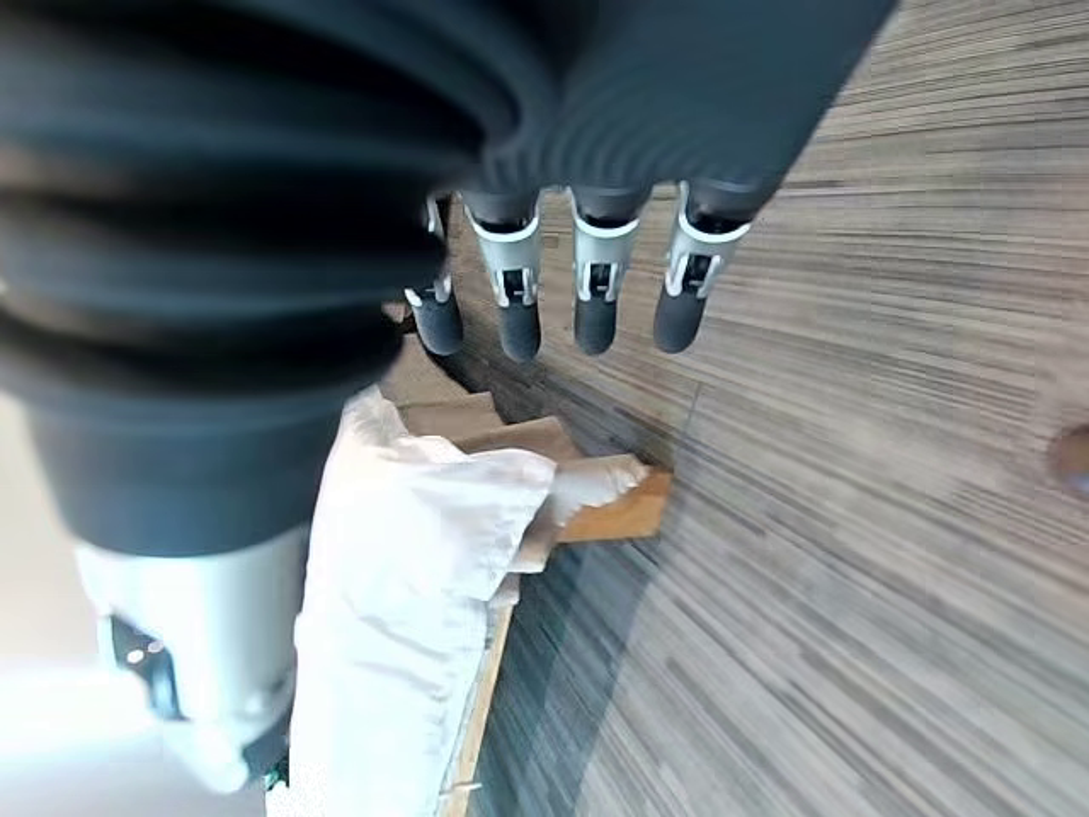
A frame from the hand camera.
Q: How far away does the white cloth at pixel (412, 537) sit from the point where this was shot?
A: 698 millimetres
